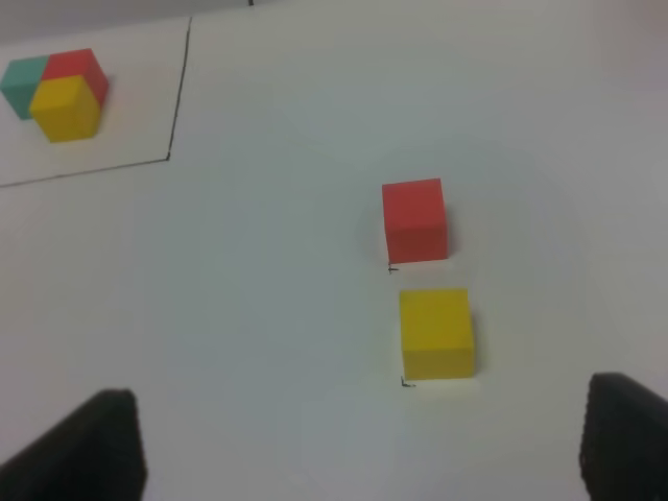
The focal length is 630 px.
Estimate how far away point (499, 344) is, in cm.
38.1
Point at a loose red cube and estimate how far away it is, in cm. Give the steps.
Pixel: (416, 219)
Edges: (410, 182), (419, 261)
Size in pixels = √((419 - 410)² + (261 - 182)²) = 80 px
True size ≈ 5.4 cm
Distance from the camera = focal length × true size / size in pixels = 630 × 5.4 / 80 = 42.5 cm
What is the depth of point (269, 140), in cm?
54.1
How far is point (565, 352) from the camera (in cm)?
37.1
